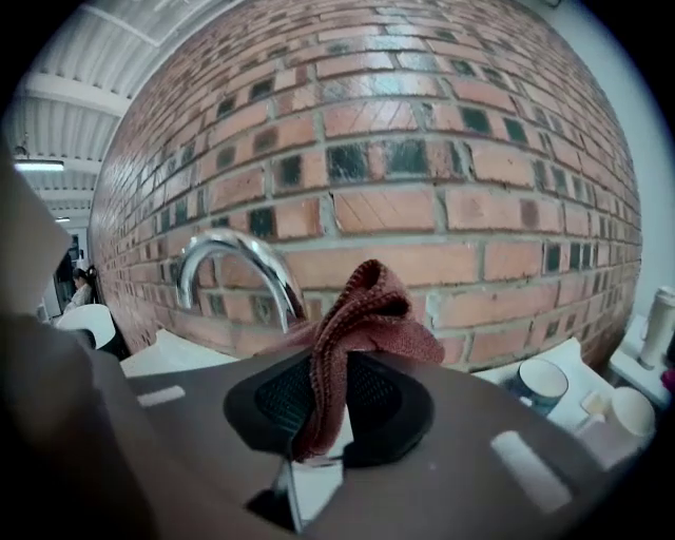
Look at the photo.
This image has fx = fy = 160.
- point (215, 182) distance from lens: 200 millimetres.
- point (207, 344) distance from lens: 267 millimetres.
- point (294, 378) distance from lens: 74 millimetres.
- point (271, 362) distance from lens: 74 millimetres.
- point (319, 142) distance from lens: 163 millimetres.
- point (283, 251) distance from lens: 195 millimetres.
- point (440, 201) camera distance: 149 millimetres.
